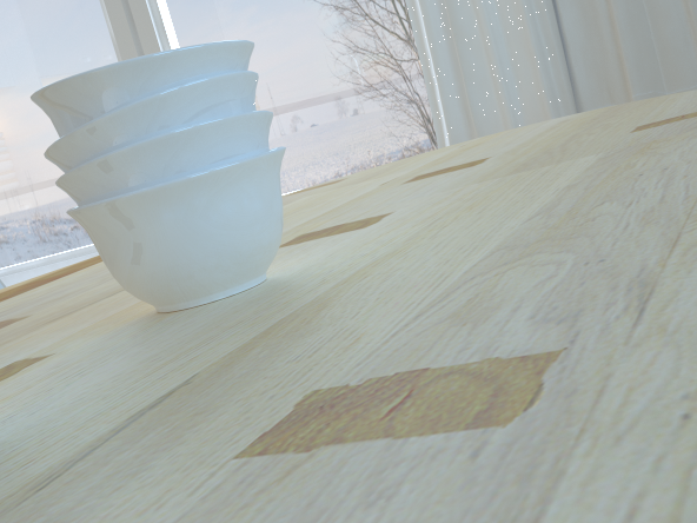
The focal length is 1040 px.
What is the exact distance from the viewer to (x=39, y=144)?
11.8 ft

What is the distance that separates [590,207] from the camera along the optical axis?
2.00 ft

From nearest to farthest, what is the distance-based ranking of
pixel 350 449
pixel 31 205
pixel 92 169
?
pixel 350 449 < pixel 92 169 < pixel 31 205

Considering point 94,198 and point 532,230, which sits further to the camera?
point 94,198

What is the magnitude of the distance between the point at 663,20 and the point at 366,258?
212cm

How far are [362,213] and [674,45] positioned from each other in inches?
72.5

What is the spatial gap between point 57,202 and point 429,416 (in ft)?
11.5

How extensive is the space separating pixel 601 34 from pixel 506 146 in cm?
147

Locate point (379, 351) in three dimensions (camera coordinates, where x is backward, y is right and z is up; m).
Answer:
(-0.40, 0.01, -0.03)

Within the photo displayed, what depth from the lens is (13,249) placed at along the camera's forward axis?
148 inches

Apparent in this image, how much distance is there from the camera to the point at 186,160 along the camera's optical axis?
0.63 metres

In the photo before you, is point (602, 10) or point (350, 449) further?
point (602, 10)

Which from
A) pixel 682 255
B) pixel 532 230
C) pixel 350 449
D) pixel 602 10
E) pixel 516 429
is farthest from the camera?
pixel 602 10

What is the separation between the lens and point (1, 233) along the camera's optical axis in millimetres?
3759

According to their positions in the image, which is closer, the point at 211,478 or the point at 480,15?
the point at 211,478

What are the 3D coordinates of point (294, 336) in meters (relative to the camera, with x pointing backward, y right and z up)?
(-0.48, -0.02, -0.03)

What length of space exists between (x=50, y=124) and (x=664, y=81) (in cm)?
205

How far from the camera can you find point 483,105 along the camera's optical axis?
2.75 meters

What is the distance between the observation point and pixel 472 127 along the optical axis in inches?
111

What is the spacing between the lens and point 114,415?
42 centimetres

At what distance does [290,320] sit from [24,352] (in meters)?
0.25

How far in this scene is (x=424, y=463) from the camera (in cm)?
27

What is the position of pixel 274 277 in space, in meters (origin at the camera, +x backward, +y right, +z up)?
(-0.70, -0.05, -0.01)
